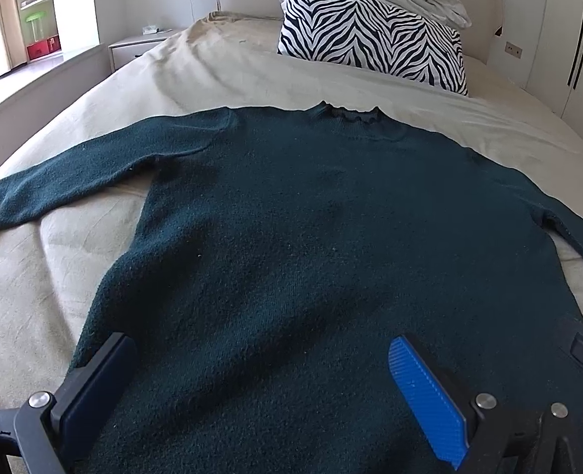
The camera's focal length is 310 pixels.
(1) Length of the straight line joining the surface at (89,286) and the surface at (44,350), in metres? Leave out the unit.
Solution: 0.060
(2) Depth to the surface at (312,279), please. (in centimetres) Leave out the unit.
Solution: 21.3
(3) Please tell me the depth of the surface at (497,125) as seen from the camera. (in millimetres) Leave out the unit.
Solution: 542
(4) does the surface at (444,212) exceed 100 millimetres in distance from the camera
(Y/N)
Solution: Y
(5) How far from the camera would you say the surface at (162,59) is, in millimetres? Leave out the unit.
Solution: 620
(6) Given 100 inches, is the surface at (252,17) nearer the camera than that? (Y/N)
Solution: Y
